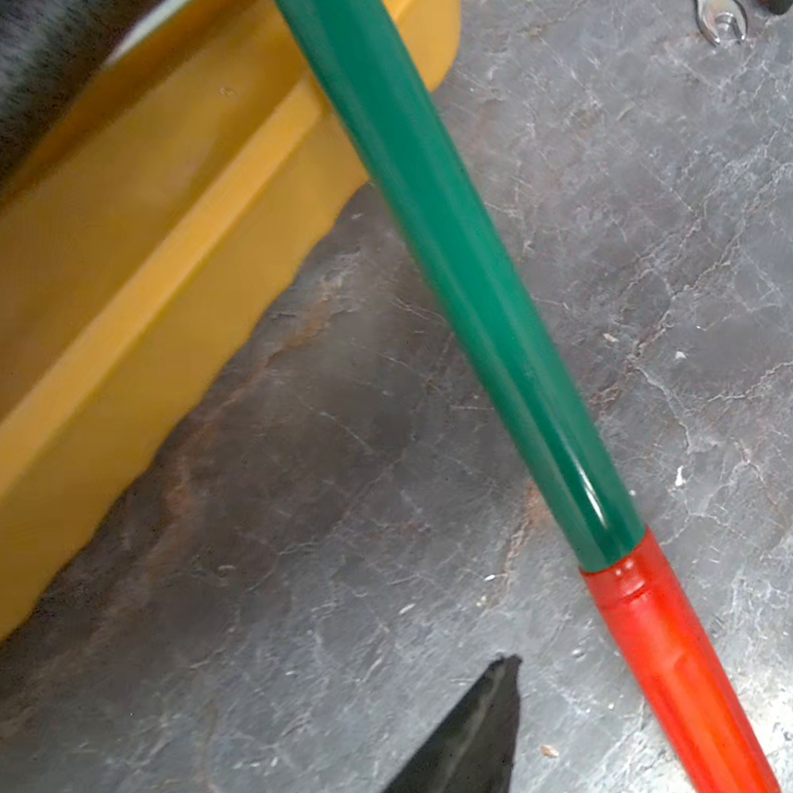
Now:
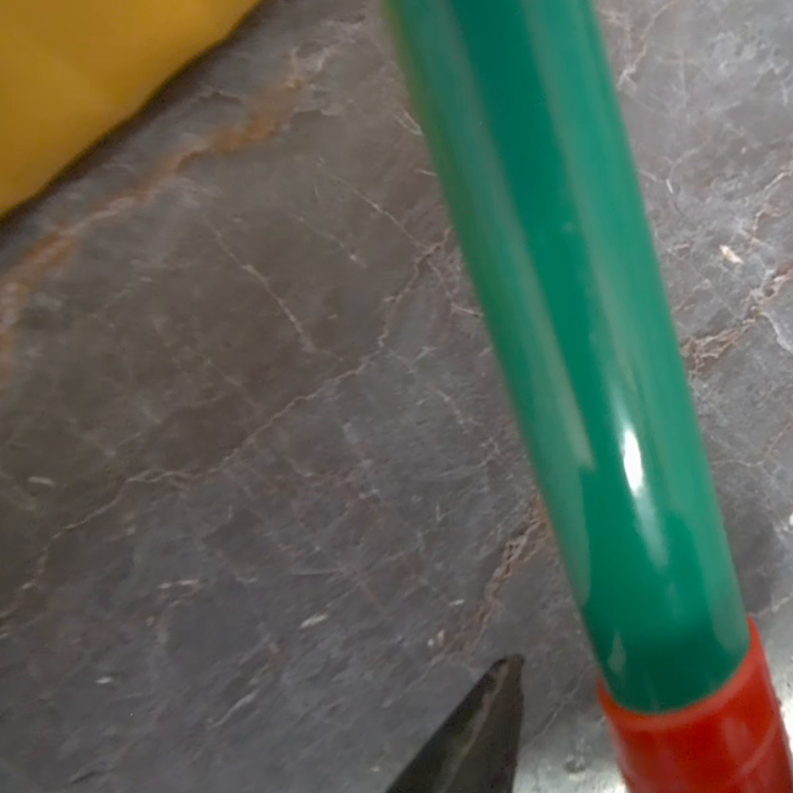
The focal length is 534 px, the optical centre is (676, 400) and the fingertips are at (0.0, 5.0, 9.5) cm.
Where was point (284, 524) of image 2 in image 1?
[377, 557]
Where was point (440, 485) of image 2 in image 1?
[465, 512]
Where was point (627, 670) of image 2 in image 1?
[591, 553]
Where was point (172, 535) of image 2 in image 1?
[312, 579]
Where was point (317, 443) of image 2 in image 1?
[387, 506]
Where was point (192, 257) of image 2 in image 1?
[287, 415]
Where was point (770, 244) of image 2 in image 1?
[632, 326]
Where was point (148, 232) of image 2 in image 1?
[257, 406]
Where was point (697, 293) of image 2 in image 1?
[595, 364]
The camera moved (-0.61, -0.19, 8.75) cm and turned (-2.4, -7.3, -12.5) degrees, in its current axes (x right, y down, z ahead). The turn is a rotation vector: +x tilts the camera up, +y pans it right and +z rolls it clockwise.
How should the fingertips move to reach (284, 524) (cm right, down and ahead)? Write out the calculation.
Same point in image 1: (377, 557)
Lens distortion: small
Corrected for the turn = (377, 557) rotated by (2.4, 7.3, 12.5) degrees = (440, 468)
Parallax in x = 440 − 284 = 156 px
Pixels from centre = 440 − 676 = -236 px
Depth = (focal length × move right − pixels from centre × move ahead) / parallax = (534 × (-0.61) − (-236) × 8.75) / 156 = (-325.74 − (-2065)) / 156 = 1739.26 / 156 = 11.1 cm
Right of the camera ≈ -8.2 cm
Down from the camera ≈ 2.4 cm
Offset = (right, down, depth) − fingertips = (-8.2, 2.4, 11.1) − (0.0, 5.0, 9.5) = (-8.2, -2.6, 1.6) cm
Between the fingers? no
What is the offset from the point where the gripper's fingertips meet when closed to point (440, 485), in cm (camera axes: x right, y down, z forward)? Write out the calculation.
Same point in image 1: (465, 512)
Lens distortion: small
Corrected for the turn = (465, 512) rotated by (2.4, 7.3, 12.5) degrees = (525, 446)
Parallax in x = 525 − 440 = 85 px
Pixels from centre = 525 − 676 = -151 px
Depth = (focal length × move right − pixels from centre × move ahead) / parallax = (534 × (-0.61) − (-151) × 8.75) / 85 = (-325.74 − (-1321.25)) / 85 = 995.51 / 85 = 11.7 cm
Right of the camera = (x − centre x) × depth / focal length = (440 − 676) × 11.7 / 534 = -5.2 cm
Down from the camera = (y − centre y) × depth / focal length = (485 − 400) × 11.7 / 534 = 1.9 cm
Offset = (right, down, depth) − fingertips = (-5.2, 1.9, 11.7) − (0.0, 5.0, 9.5) = (-5.2, -3.1, 2.2) cm
Between the fingers? no
